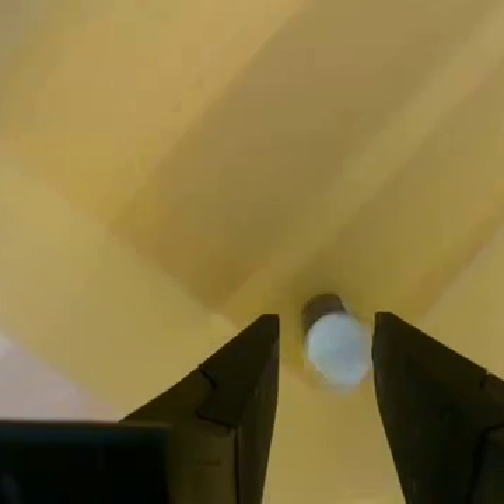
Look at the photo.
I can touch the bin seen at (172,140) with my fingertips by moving 4.5 cm to the left, 4.0 cm up and 6.3 cm forward.
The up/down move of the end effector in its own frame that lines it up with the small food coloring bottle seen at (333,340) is 0.9 cm down.
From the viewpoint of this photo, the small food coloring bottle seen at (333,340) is 12.4 cm away.
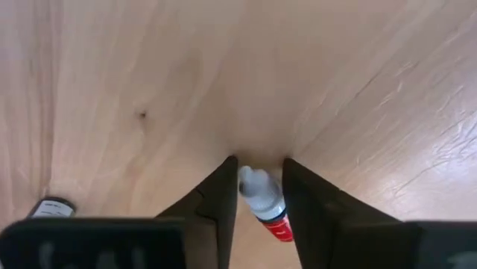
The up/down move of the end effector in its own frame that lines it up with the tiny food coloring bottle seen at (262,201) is 0.3 cm down.
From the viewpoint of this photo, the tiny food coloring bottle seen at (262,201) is 9.8 cm away.
